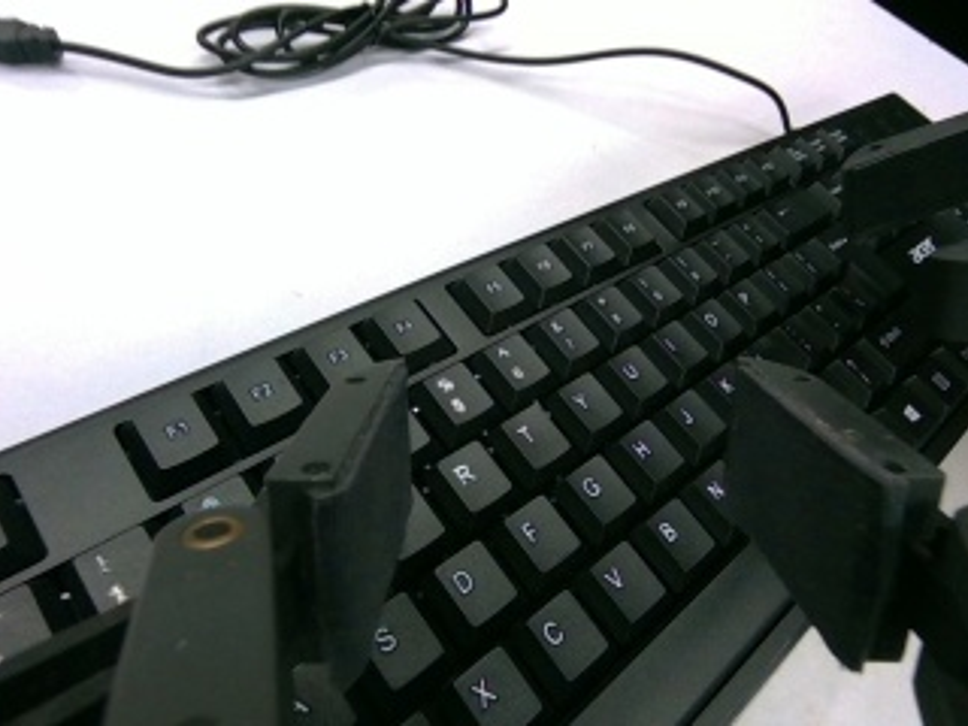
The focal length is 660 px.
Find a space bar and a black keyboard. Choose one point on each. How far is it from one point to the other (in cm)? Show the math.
Space bar: at (679, 673), depth ≈ 13.7 cm
Black keyboard: at (591, 609), depth ≈ 14.2 cm
Difference across the image ≈ 2.1 cm
Depth difference = 14.2 − 13.7 = 0.5 cm
Straight-line distance = √(difference across the image² + depth difference²) = √(2.1² + 0.5²) = 2.2 cm
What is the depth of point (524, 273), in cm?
18.7
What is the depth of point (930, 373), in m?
0.215
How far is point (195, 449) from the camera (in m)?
0.132
